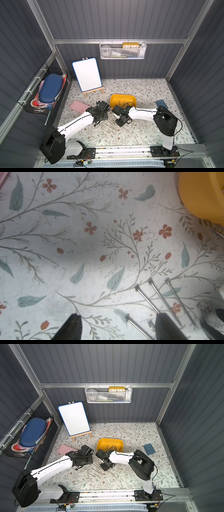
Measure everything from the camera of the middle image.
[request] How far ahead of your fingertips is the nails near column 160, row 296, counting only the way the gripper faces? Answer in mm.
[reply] approx. 62 millimeters
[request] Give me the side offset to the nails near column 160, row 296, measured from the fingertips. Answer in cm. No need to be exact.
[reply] right by 5 centimeters
